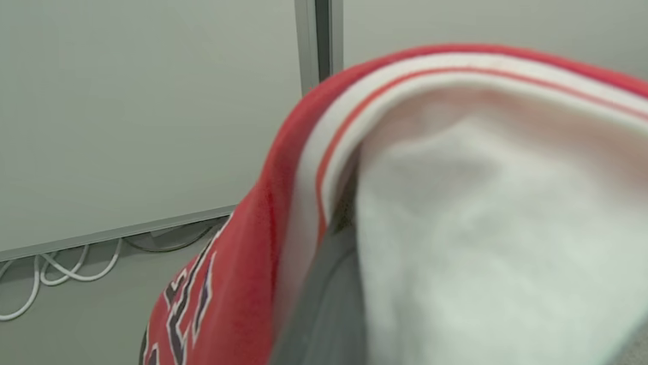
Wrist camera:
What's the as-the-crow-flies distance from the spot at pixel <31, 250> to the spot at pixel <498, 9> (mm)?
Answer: Around 879 mm.
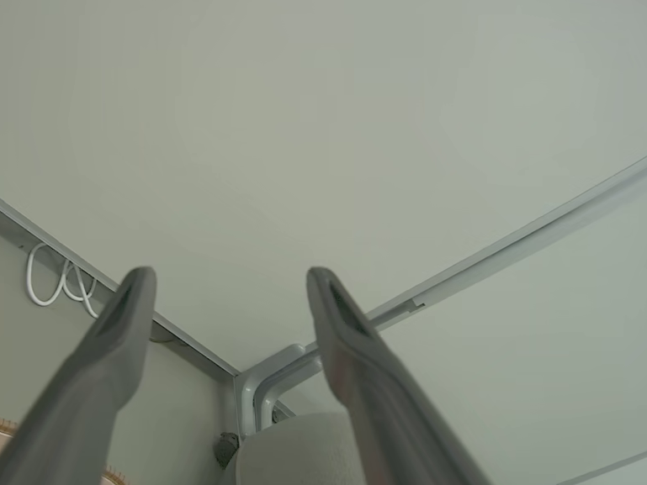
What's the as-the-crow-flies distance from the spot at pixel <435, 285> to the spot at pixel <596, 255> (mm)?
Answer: Around 320 mm.
